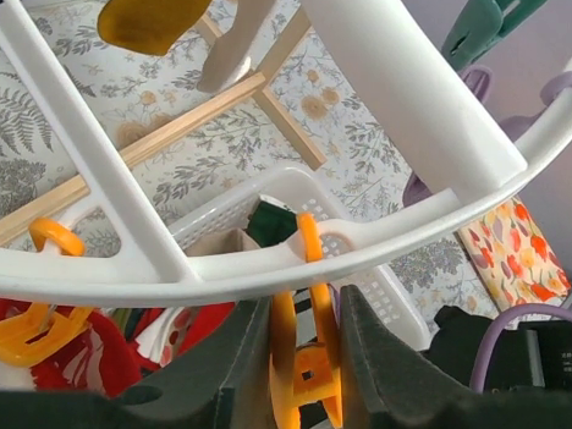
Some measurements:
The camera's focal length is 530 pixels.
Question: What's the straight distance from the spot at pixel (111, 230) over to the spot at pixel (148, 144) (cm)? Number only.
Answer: 9.8

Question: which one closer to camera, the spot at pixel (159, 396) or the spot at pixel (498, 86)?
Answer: spot at pixel (159, 396)

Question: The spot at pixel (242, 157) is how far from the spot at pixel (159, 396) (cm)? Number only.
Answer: 60.1

